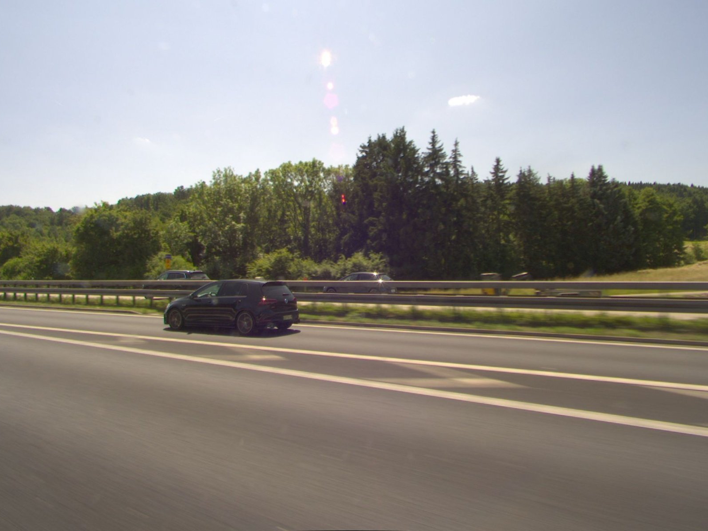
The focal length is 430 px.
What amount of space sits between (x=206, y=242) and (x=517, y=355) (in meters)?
62.6

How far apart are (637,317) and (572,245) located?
53519mm

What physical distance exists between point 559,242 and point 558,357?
56634 mm

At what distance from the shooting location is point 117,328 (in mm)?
13049

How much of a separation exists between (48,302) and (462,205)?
4296cm

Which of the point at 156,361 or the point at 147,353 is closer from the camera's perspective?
the point at 156,361

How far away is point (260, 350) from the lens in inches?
351

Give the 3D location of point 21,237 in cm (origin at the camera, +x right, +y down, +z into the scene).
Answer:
(-5443, -439, 7051)

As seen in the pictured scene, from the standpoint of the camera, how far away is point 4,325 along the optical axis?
14054 mm

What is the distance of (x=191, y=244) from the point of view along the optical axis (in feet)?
220

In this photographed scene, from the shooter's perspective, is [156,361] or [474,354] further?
[474,354]

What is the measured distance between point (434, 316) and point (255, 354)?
716cm

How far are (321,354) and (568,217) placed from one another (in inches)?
2622

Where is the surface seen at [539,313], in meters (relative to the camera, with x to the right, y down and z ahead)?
(5.58, 1.38, 13.11)

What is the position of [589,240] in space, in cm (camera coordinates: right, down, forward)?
(3357, -342, 6249)

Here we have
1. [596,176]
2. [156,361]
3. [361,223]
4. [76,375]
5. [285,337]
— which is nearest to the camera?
[76,375]

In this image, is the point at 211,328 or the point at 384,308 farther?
the point at 384,308

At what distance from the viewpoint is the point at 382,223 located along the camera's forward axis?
53.9m

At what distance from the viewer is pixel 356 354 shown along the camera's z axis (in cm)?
859

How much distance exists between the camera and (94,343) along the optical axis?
9.95 meters

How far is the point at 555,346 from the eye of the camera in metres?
9.48

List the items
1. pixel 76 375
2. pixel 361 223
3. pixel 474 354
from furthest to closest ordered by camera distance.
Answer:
pixel 361 223, pixel 474 354, pixel 76 375

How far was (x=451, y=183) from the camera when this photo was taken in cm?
5485
